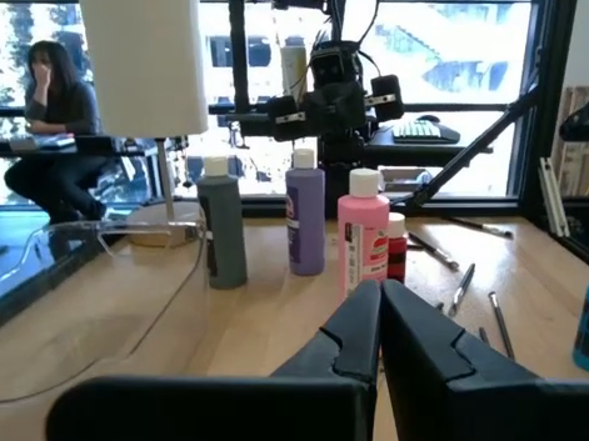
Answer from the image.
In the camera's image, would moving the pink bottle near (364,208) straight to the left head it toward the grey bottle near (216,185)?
Yes.
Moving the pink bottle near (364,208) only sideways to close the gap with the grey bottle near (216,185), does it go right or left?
Left.
